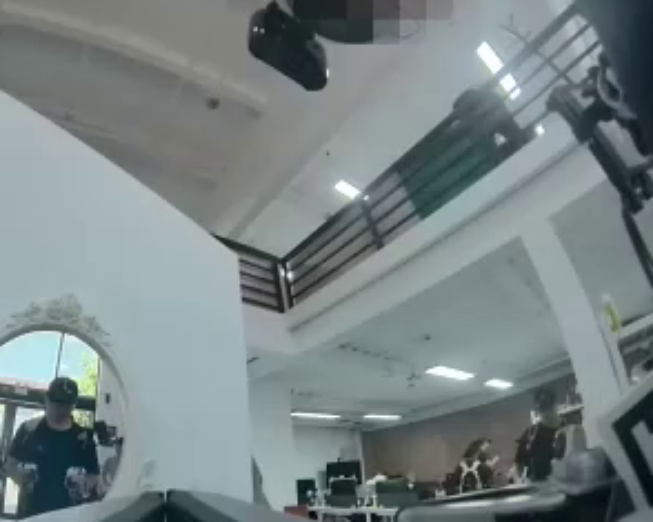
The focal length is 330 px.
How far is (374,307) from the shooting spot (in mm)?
3245

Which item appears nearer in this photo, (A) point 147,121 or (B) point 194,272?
(B) point 194,272

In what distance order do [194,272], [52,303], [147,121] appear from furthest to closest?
1. [147,121]
2. [194,272]
3. [52,303]

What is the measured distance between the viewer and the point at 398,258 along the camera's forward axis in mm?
3148

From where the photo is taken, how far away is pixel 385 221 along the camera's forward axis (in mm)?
3658

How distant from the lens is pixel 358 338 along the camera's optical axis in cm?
364.7

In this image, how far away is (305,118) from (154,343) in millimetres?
4385

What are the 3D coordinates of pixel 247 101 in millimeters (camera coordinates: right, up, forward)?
(-937, 2245, 4552)

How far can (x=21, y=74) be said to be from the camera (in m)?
3.179

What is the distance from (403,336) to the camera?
3.856 meters

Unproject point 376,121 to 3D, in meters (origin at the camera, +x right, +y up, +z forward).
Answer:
(0.712, 1.797, 4.613)

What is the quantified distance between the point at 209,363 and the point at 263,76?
4.429 meters

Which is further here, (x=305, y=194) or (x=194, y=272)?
(x=305, y=194)

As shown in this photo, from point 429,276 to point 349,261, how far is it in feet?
3.127

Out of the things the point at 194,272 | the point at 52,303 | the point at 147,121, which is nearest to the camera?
the point at 52,303

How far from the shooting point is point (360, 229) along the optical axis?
379.1cm

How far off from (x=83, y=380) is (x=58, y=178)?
79.3 cm

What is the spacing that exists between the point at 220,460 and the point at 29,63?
17.789 feet

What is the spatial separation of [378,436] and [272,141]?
545.0 cm

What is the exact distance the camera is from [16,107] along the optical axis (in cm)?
101.7

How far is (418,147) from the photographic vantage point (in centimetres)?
364.9

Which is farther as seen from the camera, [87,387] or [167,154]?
[167,154]

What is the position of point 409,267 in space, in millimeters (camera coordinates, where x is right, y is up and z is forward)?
(723, -49, 3142)
